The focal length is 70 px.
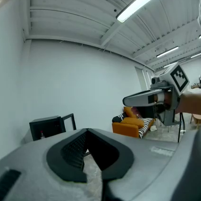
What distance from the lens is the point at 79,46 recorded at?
913 millimetres

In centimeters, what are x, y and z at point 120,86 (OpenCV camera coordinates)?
(41.9, -28.2, 147.5)

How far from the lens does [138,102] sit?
0.567 feet

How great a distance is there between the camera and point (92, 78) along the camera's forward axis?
3.479ft

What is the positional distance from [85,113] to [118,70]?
1.111m

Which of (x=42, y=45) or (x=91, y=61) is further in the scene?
(x=91, y=61)

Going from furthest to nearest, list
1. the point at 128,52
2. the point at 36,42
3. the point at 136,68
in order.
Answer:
the point at 136,68 > the point at 128,52 > the point at 36,42

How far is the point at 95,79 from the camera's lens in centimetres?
109.3

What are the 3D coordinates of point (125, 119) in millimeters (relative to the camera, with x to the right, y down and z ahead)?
(487, 370, 1390)

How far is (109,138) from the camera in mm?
85

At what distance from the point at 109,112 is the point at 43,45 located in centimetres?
146.3

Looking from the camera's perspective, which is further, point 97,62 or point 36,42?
point 97,62

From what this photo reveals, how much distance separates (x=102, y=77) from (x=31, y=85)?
3.474 feet

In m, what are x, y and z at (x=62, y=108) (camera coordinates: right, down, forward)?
(-0.468, 0.103, 0.791)

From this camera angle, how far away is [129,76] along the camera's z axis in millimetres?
1715

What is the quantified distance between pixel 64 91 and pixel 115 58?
126.9 cm

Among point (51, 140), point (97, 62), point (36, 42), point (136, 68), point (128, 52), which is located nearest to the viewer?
point (51, 140)

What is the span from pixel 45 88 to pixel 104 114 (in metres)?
0.975

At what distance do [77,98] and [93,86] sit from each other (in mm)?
316

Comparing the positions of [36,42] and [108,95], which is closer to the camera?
[36,42]

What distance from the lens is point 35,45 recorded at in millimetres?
515

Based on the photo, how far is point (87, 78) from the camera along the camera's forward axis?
1.006 metres

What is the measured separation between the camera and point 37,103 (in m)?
0.610
